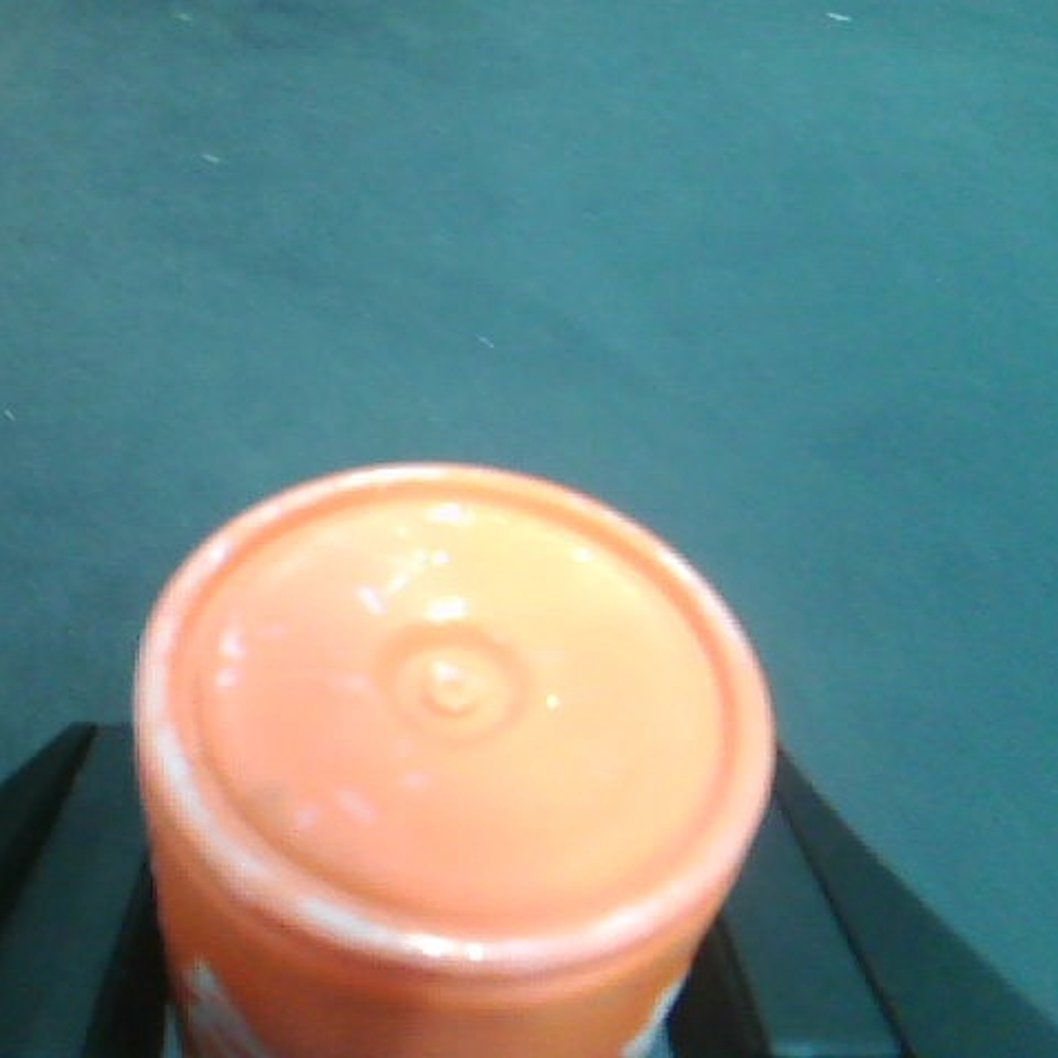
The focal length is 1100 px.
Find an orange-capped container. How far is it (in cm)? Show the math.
Pixel: (454, 724)
Endpoints: (140, 761), (771, 761)
Size in the image = 771 - 140 = 631 px
Physical size: about 4.5 cm
Distance from the camera = focal length * physical size / size in the image = 1100 * 4.5 / 631 = 7.8 cm
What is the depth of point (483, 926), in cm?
7.0
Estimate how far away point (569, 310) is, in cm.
52.5
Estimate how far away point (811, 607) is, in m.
0.444
